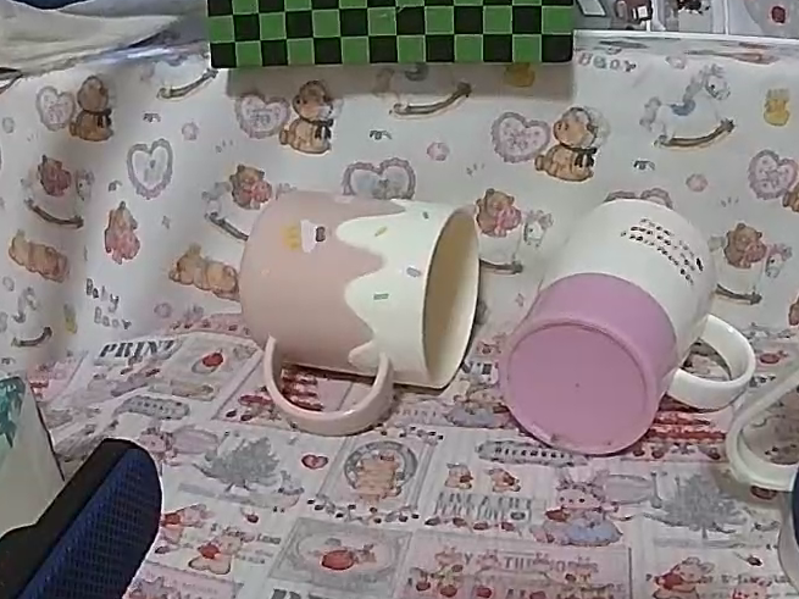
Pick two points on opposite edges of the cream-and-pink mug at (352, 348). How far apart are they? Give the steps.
True size: about 10.0 cm
Edges: (345, 434), (365, 200)
Size in the image = sqrt((365 - 345)^2 + (434 - 200)^2) = 235 px
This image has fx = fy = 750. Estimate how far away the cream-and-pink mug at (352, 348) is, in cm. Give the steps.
Distance from the camera = focal length * true size / size in the image = 750 * 10.0 / 235 = 31.9 cm
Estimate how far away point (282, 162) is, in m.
0.382
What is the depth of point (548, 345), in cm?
27.4
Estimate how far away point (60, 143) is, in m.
0.384
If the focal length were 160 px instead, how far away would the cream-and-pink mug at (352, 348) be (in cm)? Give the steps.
Distance from the camera = focal length * true size / size in the image = 160 * 10.0 / 235 = 6.8 cm
